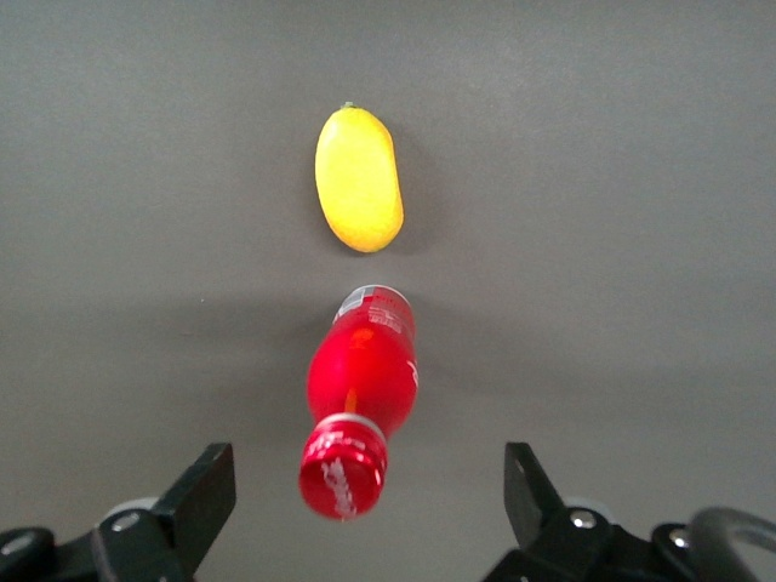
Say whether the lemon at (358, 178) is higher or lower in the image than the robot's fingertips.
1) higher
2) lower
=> 1) higher
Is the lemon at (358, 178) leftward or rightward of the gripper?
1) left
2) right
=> 1) left
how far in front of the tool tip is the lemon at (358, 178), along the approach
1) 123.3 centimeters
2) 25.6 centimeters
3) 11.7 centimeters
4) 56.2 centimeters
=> 3) 11.7 centimeters
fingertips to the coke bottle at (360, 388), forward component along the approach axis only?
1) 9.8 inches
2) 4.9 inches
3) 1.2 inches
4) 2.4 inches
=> 3) 1.2 inches
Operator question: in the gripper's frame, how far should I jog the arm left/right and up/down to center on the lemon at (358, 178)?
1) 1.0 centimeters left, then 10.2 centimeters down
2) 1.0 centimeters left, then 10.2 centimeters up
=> 2) 1.0 centimeters left, then 10.2 centimeters up
